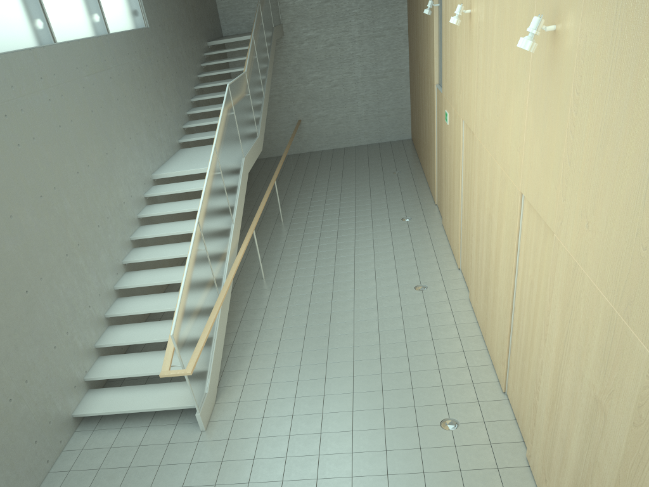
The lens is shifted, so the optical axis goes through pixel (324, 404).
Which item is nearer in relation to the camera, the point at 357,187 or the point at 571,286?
the point at 571,286

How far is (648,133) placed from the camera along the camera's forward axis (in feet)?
7.50

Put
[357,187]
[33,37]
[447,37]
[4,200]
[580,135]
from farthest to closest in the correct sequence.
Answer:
[357,187]
[447,37]
[33,37]
[4,200]
[580,135]

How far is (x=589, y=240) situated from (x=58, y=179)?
570 centimetres

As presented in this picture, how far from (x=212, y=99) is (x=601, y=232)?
12124 millimetres

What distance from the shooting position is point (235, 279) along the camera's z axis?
8.86 meters

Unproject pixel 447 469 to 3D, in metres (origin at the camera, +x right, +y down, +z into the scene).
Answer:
(1.10, 0.58, 4.82)

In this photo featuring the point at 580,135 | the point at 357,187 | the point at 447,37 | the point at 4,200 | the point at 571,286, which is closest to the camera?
the point at 580,135

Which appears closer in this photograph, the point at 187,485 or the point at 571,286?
the point at 571,286

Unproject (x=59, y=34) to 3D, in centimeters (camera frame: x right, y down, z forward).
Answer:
(-315, -440, 640)

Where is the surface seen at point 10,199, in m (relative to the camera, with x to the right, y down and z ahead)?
(-3.08, -2.01, 5.27)

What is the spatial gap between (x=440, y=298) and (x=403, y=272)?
3.49 feet

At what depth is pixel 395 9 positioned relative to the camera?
1332 centimetres

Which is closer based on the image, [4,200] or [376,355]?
[4,200]

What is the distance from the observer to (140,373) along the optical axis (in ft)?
20.4

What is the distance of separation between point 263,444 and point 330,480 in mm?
909

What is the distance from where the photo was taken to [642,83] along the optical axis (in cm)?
230

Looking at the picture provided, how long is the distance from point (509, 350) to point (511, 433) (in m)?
0.82

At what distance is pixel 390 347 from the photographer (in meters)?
6.56

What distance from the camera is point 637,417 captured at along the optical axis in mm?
2578

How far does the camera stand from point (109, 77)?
750 cm

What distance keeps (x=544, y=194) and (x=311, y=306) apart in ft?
14.2

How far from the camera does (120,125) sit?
774 centimetres
